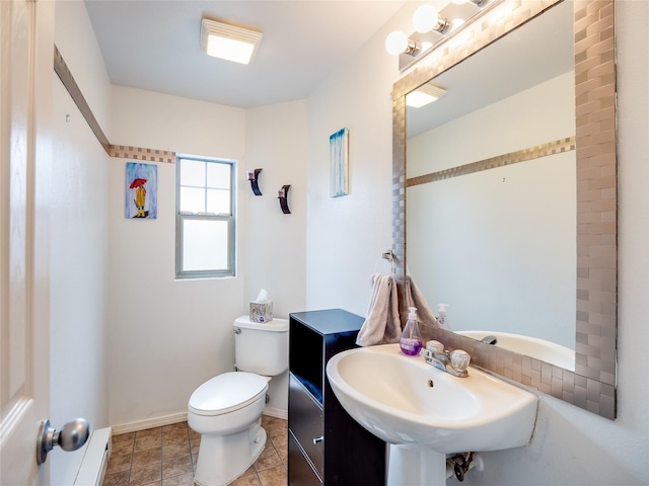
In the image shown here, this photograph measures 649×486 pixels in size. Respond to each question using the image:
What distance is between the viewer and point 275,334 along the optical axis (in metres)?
2.23

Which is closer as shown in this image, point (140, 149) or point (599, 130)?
point (599, 130)

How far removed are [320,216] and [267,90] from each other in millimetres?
999

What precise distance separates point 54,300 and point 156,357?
4.59ft

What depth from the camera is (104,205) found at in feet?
6.61

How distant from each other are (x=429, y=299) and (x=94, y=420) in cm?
194

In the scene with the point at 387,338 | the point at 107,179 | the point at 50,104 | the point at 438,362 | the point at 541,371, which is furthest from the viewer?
the point at 107,179

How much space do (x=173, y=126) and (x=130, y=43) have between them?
0.67 metres

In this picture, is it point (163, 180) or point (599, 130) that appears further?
point (163, 180)

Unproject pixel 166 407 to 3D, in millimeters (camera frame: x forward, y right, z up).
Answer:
(2340, -1183, -1236)

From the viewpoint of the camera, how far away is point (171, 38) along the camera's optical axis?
168 centimetres

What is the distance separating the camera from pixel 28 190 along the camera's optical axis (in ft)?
1.84

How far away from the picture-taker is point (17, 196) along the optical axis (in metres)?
0.52

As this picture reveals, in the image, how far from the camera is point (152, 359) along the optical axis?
7.50 ft

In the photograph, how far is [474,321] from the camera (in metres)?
1.10

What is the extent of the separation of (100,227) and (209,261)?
31.9 inches

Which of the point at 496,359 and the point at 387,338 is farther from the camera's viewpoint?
the point at 387,338

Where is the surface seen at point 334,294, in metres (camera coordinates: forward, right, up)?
(1.97, 0.06, -0.32)

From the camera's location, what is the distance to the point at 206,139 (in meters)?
2.45

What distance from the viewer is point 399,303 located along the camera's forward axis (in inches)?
55.6

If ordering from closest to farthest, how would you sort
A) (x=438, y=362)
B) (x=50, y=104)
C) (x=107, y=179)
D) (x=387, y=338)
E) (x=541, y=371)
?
(x=50, y=104) → (x=541, y=371) → (x=438, y=362) → (x=387, y=338) → (x=107, y=179)

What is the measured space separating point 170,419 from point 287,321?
1145 mm

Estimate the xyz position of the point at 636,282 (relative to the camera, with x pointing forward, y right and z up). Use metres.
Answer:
(0.69, 0.69, -0.09)
